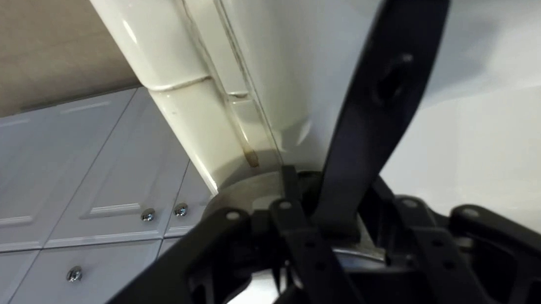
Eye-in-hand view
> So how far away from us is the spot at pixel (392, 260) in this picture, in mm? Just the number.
128
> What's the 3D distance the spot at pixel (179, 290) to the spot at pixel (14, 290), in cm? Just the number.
82.1
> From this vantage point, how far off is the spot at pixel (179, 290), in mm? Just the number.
87
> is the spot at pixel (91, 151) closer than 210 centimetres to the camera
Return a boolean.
true
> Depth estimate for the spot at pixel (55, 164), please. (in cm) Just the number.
101.4
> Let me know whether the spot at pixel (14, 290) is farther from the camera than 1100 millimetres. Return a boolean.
false
